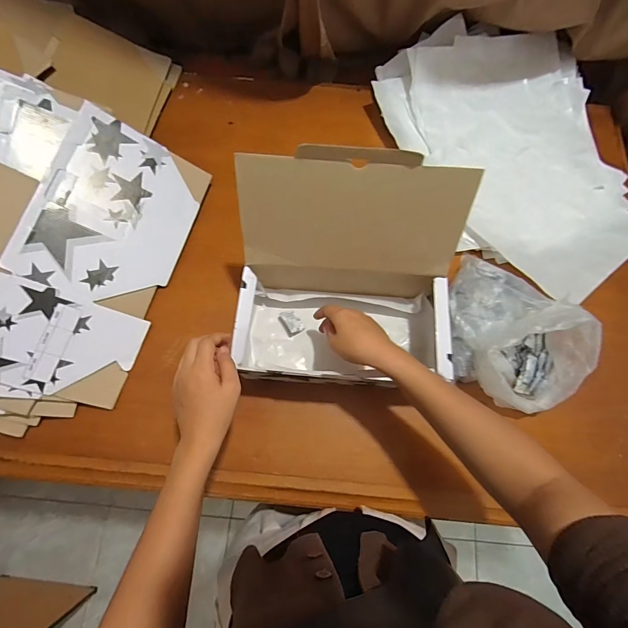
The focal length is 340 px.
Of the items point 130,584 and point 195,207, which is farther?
point 195,207

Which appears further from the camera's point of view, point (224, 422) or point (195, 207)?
point (195, 207)

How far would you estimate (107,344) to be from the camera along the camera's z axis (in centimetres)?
51.7

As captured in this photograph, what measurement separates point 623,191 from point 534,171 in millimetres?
148

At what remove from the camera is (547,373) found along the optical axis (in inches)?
20.04

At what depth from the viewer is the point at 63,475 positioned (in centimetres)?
49.2

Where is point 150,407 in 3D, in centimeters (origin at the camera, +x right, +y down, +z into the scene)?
(-25.0, 14.2, 52.4)

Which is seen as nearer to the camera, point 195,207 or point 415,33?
point 195,207

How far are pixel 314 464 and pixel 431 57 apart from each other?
75.0 centimetres

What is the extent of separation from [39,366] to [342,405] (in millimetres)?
450

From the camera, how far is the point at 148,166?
21.87 inches

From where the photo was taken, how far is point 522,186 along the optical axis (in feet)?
2.00

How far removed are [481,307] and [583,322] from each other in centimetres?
11.8

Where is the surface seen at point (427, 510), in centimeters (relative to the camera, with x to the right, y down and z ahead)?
(17.3, 30.1, 52.6)

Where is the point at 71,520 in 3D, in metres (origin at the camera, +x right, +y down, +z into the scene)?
(-0.763, 0.649, 1.081)

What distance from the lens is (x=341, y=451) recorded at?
493 millimetres

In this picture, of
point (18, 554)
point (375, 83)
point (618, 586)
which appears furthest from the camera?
point (18, 554)

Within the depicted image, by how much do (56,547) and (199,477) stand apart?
3.814 feet

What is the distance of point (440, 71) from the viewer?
0.65 metres

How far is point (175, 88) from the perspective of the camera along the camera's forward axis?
678 mm

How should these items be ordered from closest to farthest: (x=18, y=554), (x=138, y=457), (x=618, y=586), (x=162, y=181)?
(x=618, y=586)
(x=138, y=457)
(x=162, y=181)
(x=18, y=554)

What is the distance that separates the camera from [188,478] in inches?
13.20

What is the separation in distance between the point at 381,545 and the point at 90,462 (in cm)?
41.5
